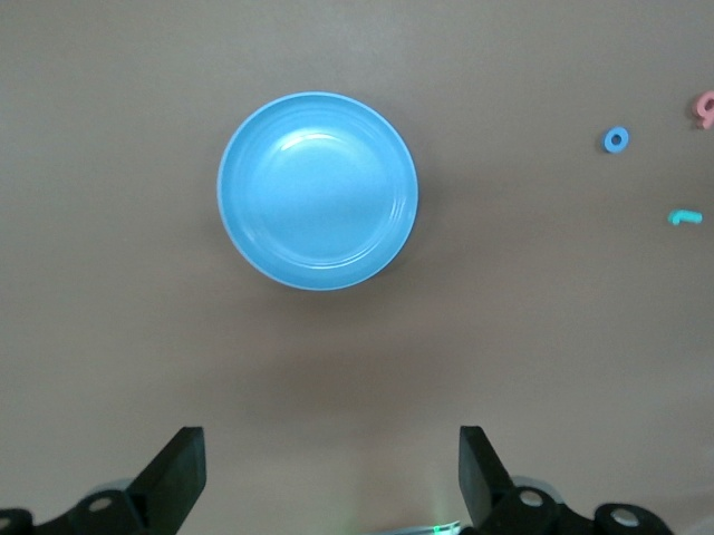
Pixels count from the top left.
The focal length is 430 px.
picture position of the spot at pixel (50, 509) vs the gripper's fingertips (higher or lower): Lower
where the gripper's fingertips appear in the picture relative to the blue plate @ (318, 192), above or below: Below
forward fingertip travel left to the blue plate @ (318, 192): 289 mm
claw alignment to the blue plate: Left 33 mm, up 119 mm
